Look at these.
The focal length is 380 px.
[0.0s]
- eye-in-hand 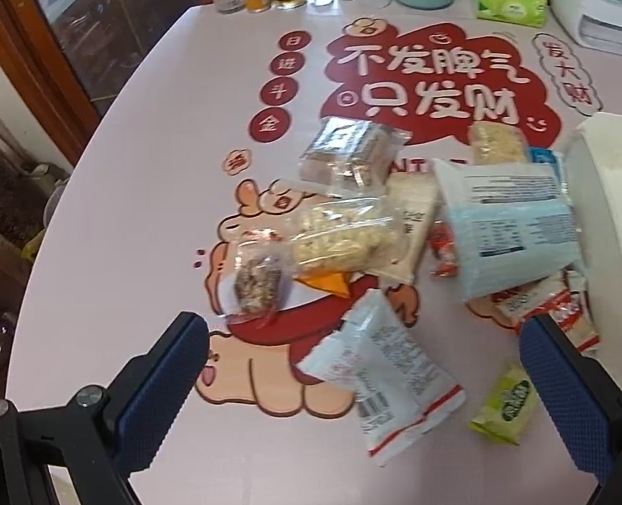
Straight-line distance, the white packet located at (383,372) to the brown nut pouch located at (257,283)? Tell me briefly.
Best guess: 137mm.

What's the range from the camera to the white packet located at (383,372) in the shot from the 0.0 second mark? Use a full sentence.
The white packet located at (383,372) in the shot from the 0.0 second mark sits about 262mm away.

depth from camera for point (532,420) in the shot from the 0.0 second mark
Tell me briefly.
265mm.

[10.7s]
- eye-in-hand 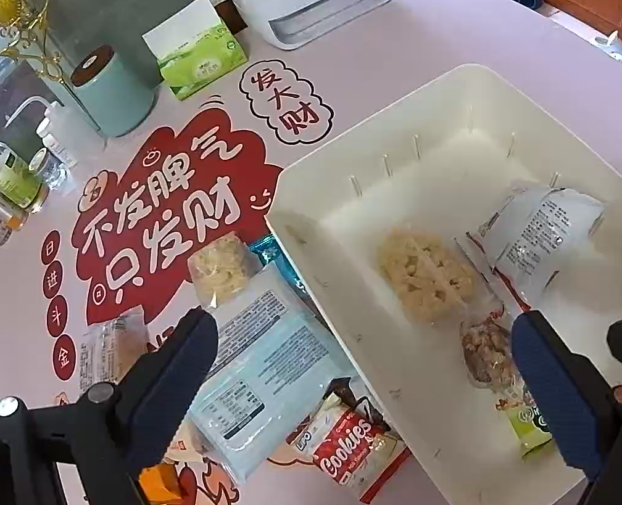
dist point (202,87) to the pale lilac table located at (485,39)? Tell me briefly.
My estimate is 441mm.

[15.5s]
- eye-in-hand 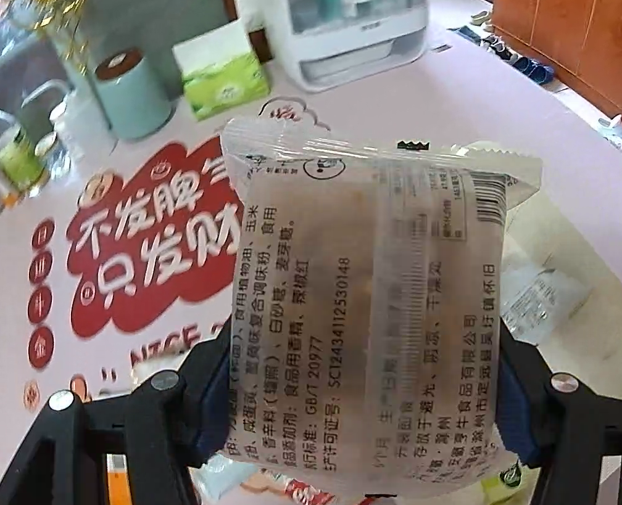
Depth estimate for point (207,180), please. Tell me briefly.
Close to 505mm.

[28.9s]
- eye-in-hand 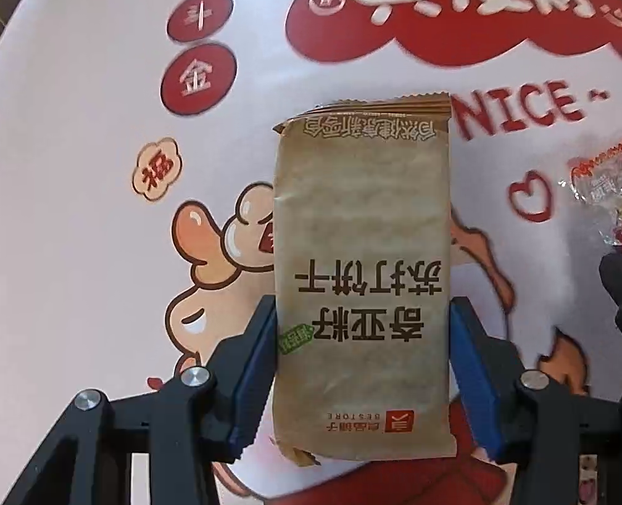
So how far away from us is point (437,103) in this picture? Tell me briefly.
About 121mm from the camera.

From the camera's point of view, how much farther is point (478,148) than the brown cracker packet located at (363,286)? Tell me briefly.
Looks like 77mm.

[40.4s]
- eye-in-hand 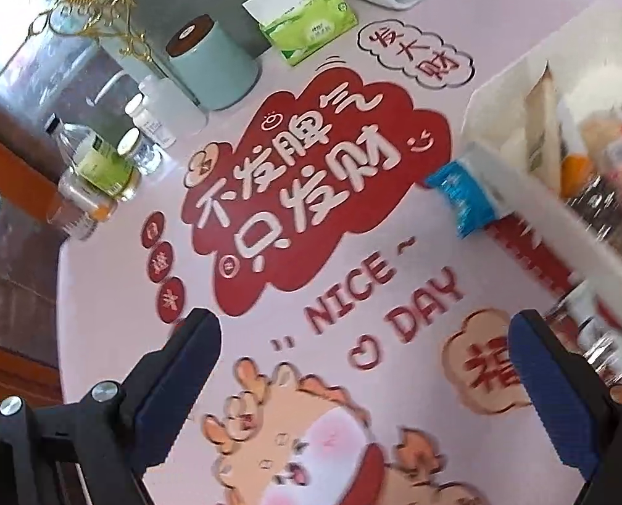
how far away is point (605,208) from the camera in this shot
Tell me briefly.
193mm.

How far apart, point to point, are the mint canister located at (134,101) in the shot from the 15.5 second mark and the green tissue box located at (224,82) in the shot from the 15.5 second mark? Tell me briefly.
Just about 153mm.

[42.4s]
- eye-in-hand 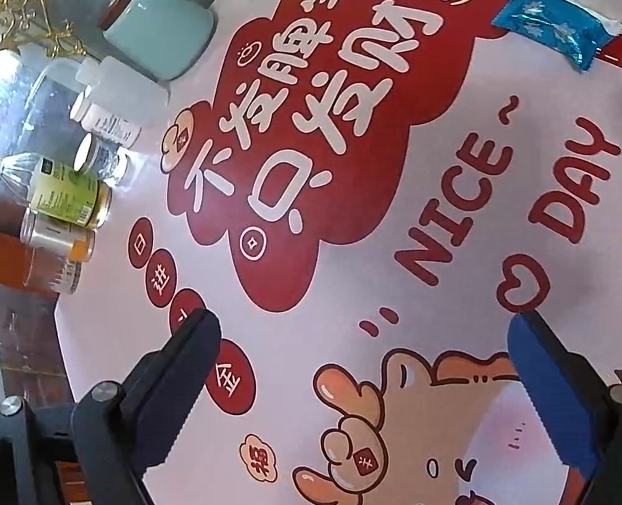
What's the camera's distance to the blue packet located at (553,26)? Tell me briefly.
Its depth is about 159mm.

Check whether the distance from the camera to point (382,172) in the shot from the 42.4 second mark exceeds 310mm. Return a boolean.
False

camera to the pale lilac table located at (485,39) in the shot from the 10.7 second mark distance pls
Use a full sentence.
The pale lilac table located at (485,39) in the shot from the 10.7 second mark sits about 427mm away.

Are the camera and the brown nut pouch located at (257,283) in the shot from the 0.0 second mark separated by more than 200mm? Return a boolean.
True

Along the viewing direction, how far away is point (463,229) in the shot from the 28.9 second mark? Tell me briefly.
180mm.

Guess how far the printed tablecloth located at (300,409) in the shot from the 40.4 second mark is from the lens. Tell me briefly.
Maybe 325mm.

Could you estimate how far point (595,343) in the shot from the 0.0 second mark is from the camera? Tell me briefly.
264mm.

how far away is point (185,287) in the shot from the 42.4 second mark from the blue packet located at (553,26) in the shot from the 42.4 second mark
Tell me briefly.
roughly 350mm

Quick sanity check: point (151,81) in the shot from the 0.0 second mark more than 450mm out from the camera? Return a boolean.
True

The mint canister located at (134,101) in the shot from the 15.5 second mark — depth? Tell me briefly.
533mm.

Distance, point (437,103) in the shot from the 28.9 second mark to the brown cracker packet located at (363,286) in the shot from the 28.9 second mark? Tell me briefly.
Approximately 70mm.

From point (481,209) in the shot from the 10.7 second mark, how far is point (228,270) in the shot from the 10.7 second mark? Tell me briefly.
It comes to 247mm.

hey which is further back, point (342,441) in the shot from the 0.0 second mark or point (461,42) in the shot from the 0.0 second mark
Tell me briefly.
That's point (461,42) in the shot from the 0.0 second mark.

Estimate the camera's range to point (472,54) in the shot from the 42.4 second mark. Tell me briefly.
I'd estimate 212mm.

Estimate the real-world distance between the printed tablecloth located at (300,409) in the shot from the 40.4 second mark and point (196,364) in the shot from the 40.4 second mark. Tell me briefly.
Somewhere around 252mm.

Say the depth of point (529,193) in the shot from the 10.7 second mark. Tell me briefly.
Close to 265mm.

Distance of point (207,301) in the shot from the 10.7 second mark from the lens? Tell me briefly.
Roughly 356mm.

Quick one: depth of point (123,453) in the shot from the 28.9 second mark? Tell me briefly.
That's 73mm.

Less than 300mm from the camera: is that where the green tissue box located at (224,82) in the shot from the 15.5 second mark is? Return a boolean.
False

